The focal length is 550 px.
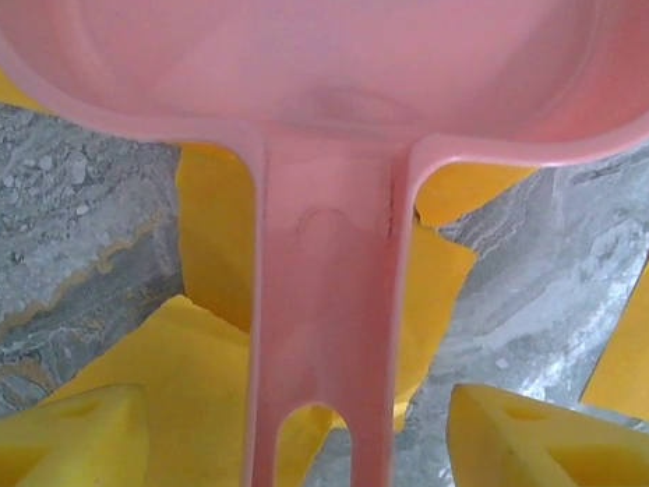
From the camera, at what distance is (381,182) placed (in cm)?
9.2

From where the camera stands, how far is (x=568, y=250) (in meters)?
0.13

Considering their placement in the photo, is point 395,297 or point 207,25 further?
point 207,25

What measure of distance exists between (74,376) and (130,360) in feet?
0.05

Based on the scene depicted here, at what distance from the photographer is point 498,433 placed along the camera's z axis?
7.3 centimetres

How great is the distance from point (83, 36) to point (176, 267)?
0.06 metres

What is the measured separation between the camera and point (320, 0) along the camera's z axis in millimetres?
119

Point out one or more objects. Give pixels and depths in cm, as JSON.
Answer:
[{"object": "pink dustpan", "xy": [297, 0], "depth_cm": 11.9}]

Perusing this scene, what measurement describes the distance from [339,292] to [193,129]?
3.6 centimetres

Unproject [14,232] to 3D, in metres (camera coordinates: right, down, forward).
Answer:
(-0.071, -0.002, 0.121)

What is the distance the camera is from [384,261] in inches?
3.62

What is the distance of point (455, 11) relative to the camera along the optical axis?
0.398 ft

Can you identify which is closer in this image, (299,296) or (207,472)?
(299,296)

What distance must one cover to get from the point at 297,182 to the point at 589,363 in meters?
0.09

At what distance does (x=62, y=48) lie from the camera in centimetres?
11.2

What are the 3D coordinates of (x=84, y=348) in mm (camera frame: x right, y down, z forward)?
(-56, 24, 125)

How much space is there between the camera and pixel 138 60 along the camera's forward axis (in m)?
0.12

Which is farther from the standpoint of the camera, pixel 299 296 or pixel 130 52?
pixel 130 52
